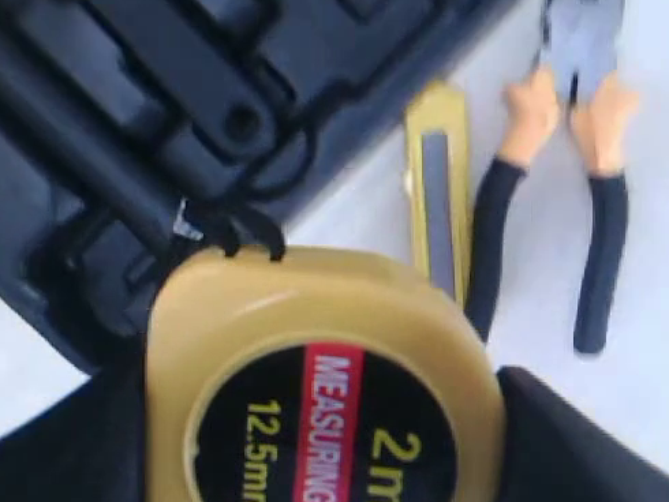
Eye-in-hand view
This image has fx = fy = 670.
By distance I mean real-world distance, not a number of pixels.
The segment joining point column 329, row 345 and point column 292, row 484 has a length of 24 mm.
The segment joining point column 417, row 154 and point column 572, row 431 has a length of 164 mm.
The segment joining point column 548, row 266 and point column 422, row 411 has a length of 176 mm.
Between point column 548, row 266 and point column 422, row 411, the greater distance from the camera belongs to point column 548, row 266.
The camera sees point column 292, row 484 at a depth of 107 mm.
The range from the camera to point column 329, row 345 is 101 mm.
